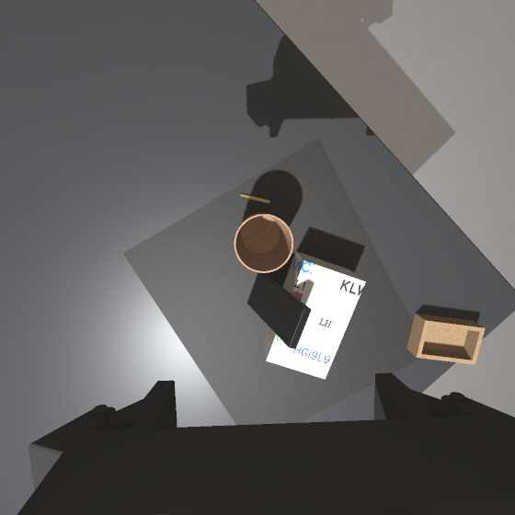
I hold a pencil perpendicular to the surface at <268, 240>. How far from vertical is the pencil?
About 0°
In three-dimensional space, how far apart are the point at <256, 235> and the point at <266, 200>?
About 1.7 inches
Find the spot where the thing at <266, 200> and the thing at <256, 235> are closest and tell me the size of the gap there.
About 0.5 inches
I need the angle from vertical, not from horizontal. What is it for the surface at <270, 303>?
About 24°
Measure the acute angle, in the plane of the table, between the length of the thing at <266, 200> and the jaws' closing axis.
About 15°
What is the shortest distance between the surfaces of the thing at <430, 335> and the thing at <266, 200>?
About 9.1 inches
